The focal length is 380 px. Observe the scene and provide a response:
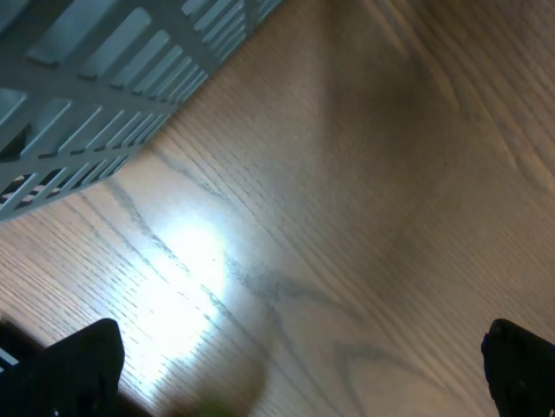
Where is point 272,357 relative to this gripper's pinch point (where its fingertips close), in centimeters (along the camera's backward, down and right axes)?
(-23.9, 9.8, -0.9)

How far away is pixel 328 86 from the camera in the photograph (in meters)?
0.299

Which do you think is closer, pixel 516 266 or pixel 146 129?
pixel 146 129

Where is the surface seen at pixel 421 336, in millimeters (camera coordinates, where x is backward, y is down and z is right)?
(-327, 114, 129)

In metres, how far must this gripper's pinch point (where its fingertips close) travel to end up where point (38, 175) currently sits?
0.134

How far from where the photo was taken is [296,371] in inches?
13.19

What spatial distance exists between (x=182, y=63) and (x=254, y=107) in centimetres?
12.0

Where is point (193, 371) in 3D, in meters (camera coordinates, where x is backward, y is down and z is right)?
(-0.338, 0.145, -0.074)

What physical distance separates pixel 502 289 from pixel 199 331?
0.885ft

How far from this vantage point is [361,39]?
29.3 centimetres

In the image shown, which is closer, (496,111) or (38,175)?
(38,175)

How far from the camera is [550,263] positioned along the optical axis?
0.315 metres

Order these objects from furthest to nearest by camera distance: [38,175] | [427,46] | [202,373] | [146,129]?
[202,373] > [427,46] > [146,129] > [38,175]

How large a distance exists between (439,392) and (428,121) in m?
0.244

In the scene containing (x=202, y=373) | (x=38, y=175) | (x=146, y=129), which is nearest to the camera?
(x=38, y=175)

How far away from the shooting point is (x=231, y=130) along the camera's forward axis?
12.05 inches

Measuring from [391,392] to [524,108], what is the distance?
273 mm

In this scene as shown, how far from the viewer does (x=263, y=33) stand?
294 millimetres

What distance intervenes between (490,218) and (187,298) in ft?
0.883

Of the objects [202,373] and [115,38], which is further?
[202,373]

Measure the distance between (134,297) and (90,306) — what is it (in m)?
0.039

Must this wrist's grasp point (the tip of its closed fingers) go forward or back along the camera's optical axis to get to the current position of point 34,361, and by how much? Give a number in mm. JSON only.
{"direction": "back", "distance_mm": 22}

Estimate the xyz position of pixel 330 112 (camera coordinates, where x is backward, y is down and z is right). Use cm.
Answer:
(-30.2, -7.7, 4.3)

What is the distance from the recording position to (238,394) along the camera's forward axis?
340 mm

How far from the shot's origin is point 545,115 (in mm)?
297

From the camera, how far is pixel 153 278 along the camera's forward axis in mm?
326

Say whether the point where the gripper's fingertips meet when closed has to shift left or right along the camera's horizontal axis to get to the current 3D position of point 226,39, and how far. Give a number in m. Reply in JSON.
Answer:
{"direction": "left", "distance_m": 0.034}
